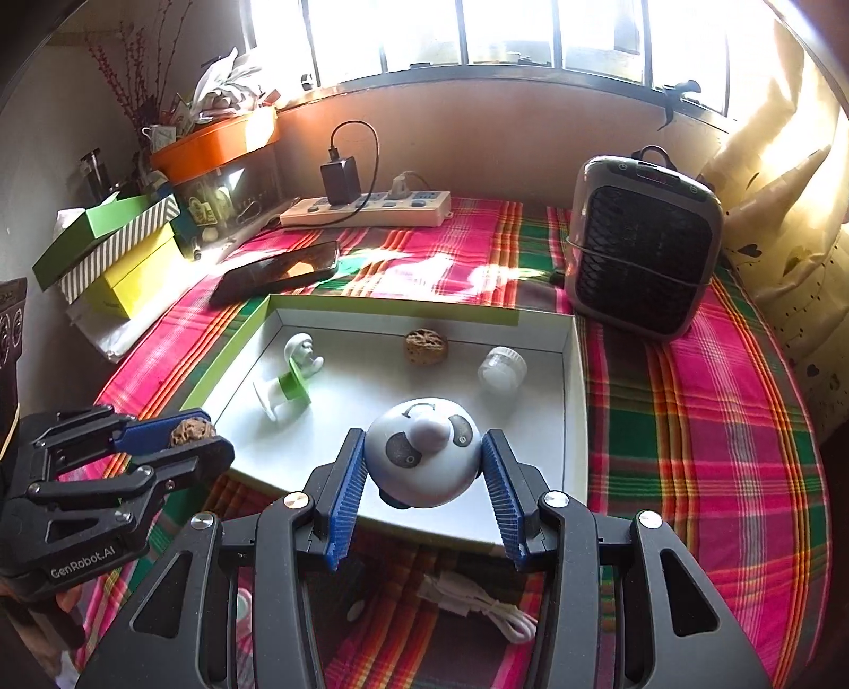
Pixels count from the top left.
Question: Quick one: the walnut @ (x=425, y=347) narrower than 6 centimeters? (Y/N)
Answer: Y

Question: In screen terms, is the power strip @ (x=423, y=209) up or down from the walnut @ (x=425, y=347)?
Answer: up

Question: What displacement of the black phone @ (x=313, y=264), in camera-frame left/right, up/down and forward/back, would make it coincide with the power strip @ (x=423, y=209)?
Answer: 11.8 centimeters right, then 8.3 centimeters up, then 4.7 centimeters forward

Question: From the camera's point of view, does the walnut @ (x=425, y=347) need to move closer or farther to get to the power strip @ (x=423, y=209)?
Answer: farther

